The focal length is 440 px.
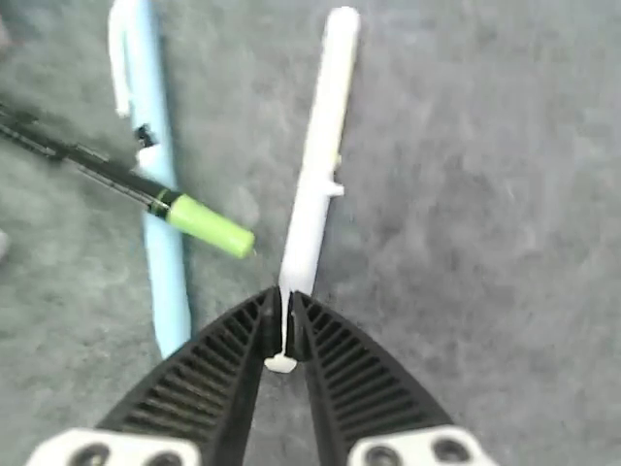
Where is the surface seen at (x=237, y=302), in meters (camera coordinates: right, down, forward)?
(-0.028, 0.023, 0.147)

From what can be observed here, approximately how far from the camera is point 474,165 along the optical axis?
7.20 inches

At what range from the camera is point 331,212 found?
16.2cm

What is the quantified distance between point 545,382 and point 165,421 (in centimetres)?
14.9

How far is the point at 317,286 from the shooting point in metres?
0.15

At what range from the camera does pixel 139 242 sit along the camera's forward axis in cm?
14.4

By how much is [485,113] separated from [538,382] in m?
0.11

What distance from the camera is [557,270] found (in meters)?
0.18

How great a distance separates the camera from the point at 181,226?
131 mm

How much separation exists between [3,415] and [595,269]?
22.1 centimetres

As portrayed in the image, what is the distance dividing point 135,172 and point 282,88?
64 millimetres

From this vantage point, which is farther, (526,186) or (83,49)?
(526,186)

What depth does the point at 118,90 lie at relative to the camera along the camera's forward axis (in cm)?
15.2

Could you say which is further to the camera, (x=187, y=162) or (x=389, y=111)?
(x=389, y=111)

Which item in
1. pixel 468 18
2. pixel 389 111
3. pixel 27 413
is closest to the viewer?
pixel 27 413

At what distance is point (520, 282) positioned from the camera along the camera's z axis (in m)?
0.18

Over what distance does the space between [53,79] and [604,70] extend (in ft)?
0.79

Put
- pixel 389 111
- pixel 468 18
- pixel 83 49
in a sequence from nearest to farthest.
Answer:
1. pixel 83 49
2. pixel 389 111
3. pixel 468 18

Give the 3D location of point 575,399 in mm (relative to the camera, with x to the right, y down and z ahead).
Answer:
(101, 65, 173)

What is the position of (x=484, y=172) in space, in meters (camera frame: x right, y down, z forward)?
(0.069, -0.026, 0.183)

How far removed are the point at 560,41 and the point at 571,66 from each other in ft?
0.04

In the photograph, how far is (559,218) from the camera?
18.8 centimetres
